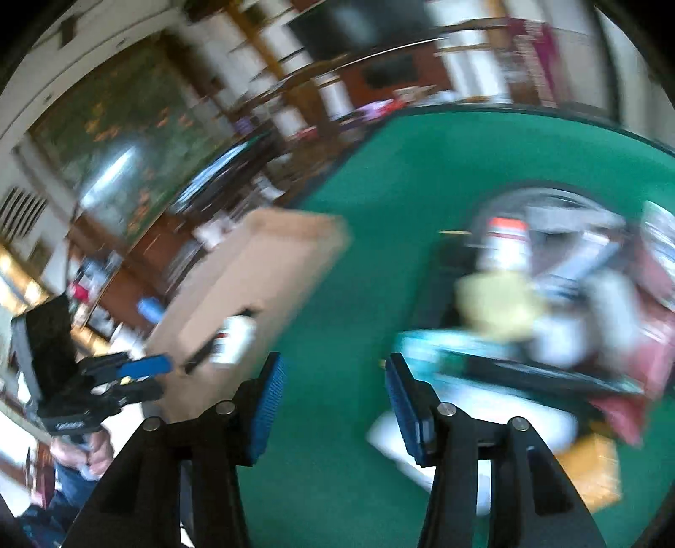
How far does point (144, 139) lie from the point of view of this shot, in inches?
Approximately 74.8 in.
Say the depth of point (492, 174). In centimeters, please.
Its depth is about 26.0 cm.
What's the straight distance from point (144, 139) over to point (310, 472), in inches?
Close to 127.5 in.
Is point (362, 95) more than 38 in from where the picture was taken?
Yes.
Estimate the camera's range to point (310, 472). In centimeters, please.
Roughly 16.2 cm from the viewpoint.
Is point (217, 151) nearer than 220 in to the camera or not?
Yes.
